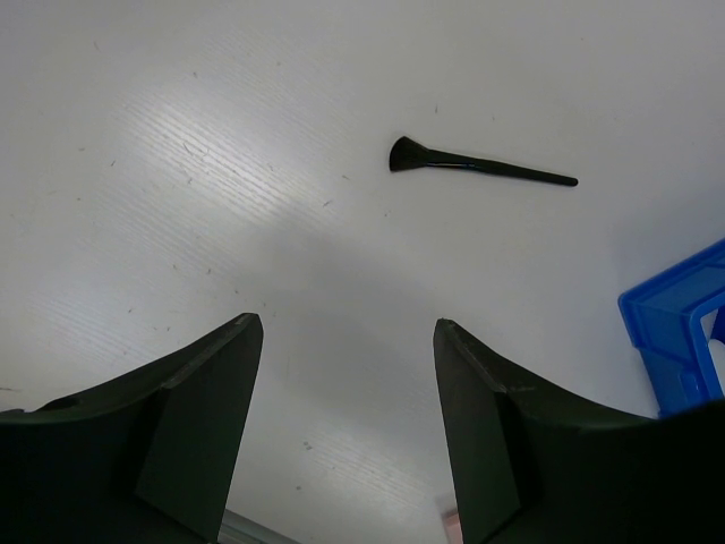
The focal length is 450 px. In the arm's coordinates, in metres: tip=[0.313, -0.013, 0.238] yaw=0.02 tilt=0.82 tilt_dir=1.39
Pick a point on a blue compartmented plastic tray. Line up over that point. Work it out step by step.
Blue compartmented plastic tray: at (663, 311)
Spot straight below the gripper: (300, 272)
Offset right in the image ≈ 0.296 m
Offset up in the image ≈ -0.031 m
Image right, in the arm's axes = (cos(yaw), sin(yaw)) = (cos(0.02), sin(0.02)) = (1.000, 0.020)
Image up, in the arm's axes = (-sin(yaw), cos(yaw)) = (-0.020, 1.000)
Move = offset right * image right + offset up * image up = 0.296 * (1.000, 0.020) + (-0.031) * (-0.020, 1.000) = (0.297, -0.025) m
Goal = tip + move = (0.313, -0.013) + (0.297, -0.025) = (0.610, -0.038) m
Distance to move = sqrt(0.297^2 + (-0.025)^2) = 0.298 m
Lined up before the move (within 0.02 m)? 0.298 >= 0.02, so no
